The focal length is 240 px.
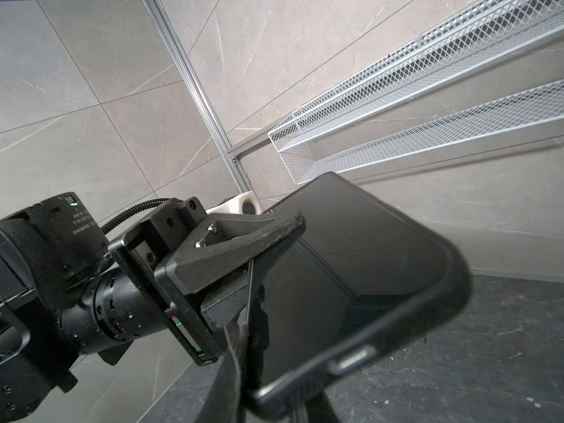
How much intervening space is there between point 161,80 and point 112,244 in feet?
2.543

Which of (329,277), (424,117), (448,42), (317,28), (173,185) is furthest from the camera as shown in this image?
(173,185)

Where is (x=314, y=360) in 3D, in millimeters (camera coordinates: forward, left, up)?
(68, -9, -40)

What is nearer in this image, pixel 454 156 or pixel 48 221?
pixel 48 221

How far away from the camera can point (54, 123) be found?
0.548 metres

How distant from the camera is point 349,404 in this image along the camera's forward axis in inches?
15.45

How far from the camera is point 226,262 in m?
0.135

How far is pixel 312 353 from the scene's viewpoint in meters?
0.070

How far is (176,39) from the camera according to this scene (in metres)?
0.739

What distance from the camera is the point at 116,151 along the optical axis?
2.065 ft

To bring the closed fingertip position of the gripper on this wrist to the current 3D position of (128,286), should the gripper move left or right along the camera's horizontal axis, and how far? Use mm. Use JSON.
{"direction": "left", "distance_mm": 93}

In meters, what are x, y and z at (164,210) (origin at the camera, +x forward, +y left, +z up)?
(0.156, 0.080, 0.000)

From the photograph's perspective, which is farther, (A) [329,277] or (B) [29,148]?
(B) [29,148]

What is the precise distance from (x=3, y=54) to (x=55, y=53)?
95mm

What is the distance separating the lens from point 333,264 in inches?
3.87

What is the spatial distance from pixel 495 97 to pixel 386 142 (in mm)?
155

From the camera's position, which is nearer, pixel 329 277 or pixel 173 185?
pixel 329 277

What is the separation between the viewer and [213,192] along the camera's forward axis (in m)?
0.813

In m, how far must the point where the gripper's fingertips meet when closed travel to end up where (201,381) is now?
0.610

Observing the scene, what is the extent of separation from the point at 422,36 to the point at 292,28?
0.263 metres

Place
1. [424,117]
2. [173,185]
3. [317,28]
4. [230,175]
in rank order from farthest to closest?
[230,175] > [173,185] > [317,28] > [424,117]

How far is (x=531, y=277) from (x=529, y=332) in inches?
4.43

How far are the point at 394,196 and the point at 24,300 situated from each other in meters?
0.600

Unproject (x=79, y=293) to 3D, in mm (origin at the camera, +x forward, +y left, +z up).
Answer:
(160, 145, -55)

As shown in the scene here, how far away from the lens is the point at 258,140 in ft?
2.313

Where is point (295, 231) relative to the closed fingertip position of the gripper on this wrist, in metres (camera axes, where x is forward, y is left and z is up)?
(0.046, -0.014, 0.039)

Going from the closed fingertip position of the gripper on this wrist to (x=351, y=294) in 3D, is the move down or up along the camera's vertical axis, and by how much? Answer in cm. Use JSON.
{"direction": "up", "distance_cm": 2.5}
